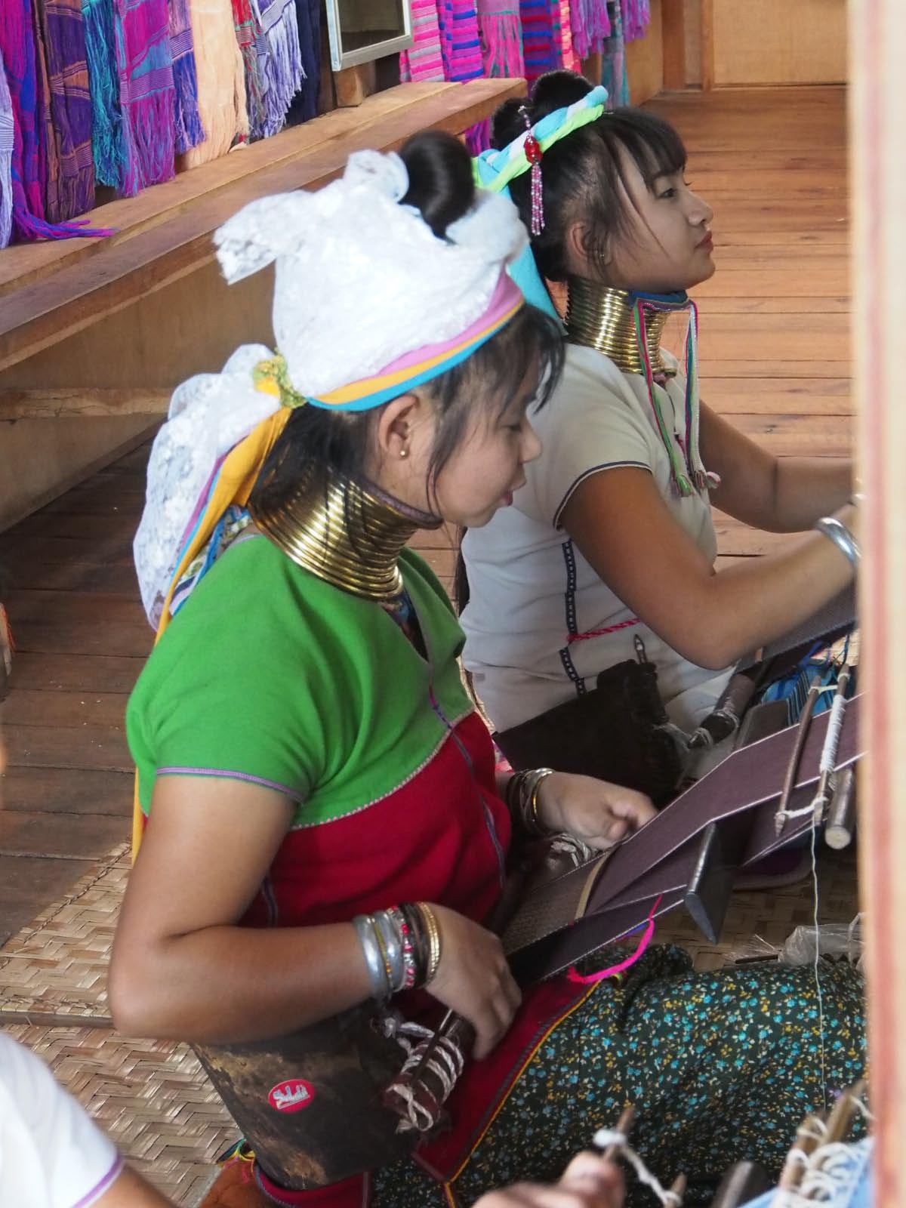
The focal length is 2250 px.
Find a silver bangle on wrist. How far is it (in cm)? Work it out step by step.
Pixel: (374, 957)
Edges: (362, 915), (384, 1002)
Size in pixels = sqrt((384 - 362)^2 + (1002 - 915)^2) = 90 px
True size ≈ 6.2 cm
Distance = focal length * true size / size in pixels = 2250 * 6.2 / 90 = 155.0 cm
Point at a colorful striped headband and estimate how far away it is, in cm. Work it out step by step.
Pixel: (402, 365)
Edges: (281, 404), (523, 302)
Size in pixels = sqrt((523 - 281)^2 + (404 - 302)^2) = 263 px
True size ≈ 18.2 cm
Distance = focal length * true size / size in pixels = 2250 * 18.2 / 263 = 155.7 cm
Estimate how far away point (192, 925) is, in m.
1.486
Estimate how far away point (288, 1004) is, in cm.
152.2
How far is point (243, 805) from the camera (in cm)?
148.9
